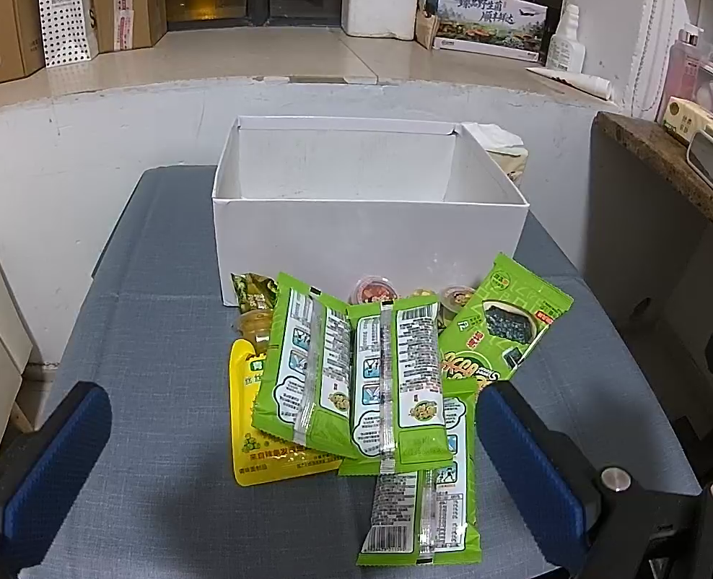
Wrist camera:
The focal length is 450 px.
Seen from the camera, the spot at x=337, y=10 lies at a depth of 103.2 centimeters.
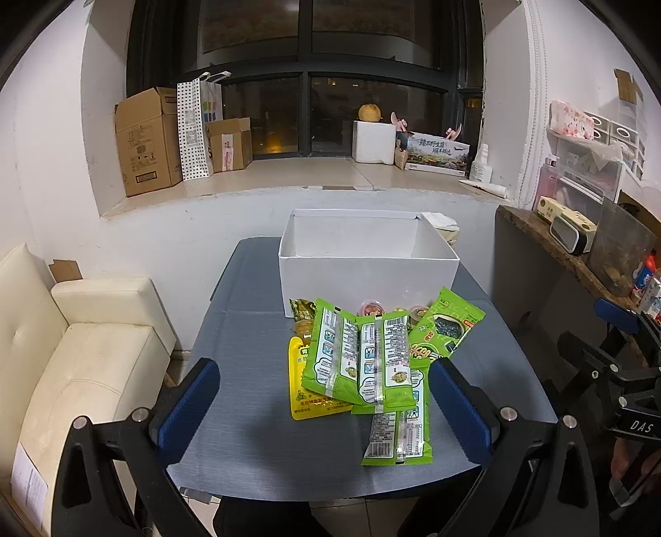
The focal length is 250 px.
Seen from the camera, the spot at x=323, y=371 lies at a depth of 28.7 centimeters.
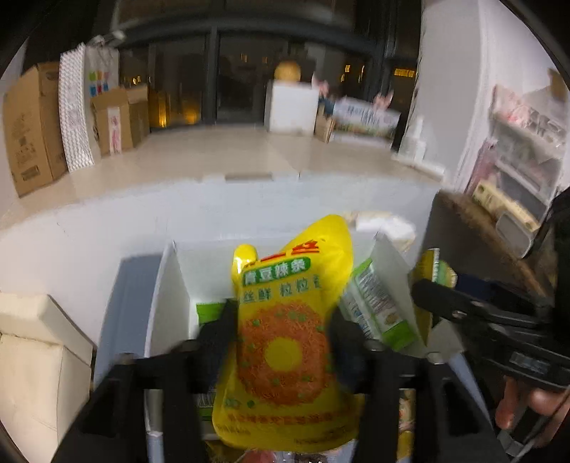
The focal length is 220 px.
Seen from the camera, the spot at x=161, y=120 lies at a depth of 67.4 centimeters.
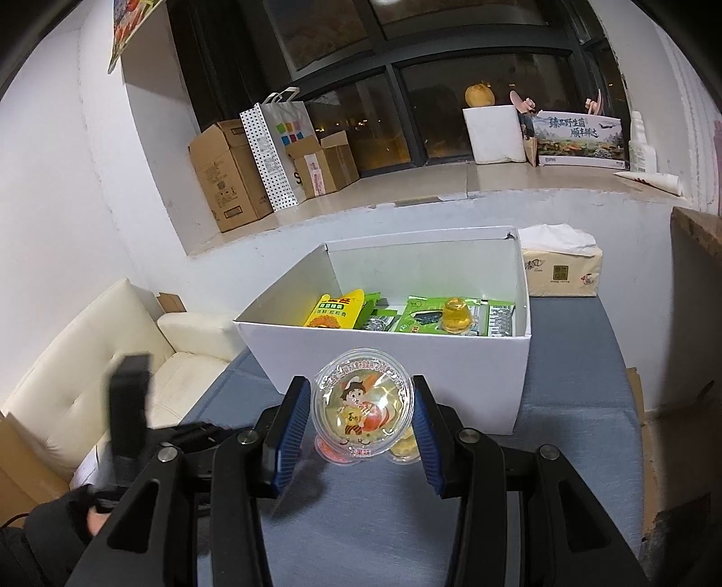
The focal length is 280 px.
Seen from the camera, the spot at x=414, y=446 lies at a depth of 22.4 centimeters.
